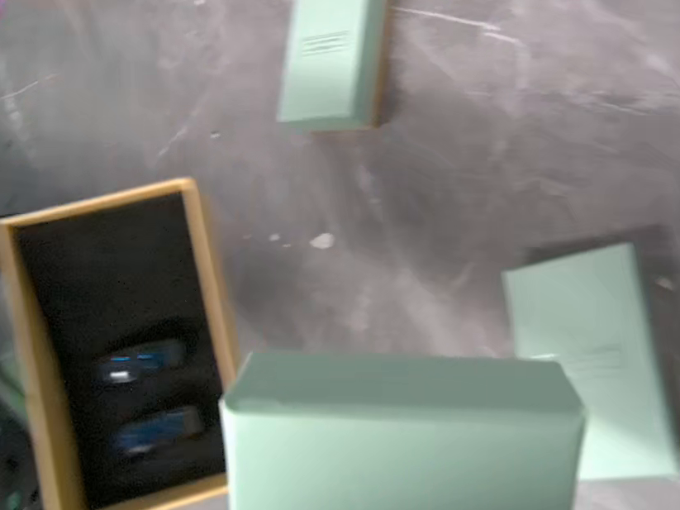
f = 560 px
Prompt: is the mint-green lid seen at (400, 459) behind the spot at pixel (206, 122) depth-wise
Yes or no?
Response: no

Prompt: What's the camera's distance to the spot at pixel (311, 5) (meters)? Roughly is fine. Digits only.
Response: 0.32

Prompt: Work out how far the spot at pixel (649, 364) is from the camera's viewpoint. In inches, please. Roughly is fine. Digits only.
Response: 8

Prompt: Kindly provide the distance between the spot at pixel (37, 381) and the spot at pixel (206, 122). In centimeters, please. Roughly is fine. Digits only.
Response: 27

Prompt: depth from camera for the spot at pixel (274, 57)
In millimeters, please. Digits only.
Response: 366

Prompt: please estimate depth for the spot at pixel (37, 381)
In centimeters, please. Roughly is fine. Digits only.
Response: 15

